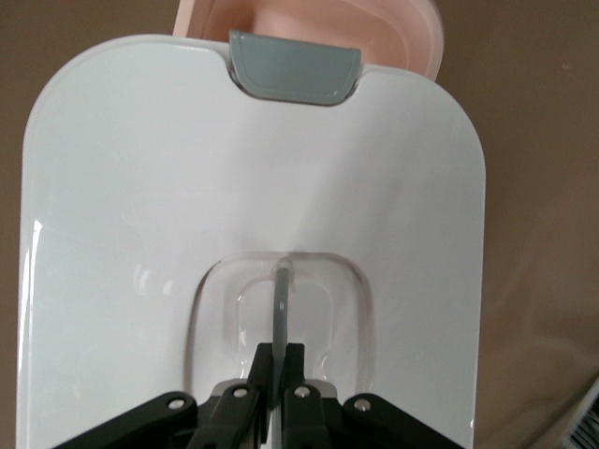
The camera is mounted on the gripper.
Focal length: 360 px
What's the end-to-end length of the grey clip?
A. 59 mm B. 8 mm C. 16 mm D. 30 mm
A. 59 mm

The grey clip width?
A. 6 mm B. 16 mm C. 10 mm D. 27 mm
D. 27 mm

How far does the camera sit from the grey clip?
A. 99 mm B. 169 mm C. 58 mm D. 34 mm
B. 169 mm

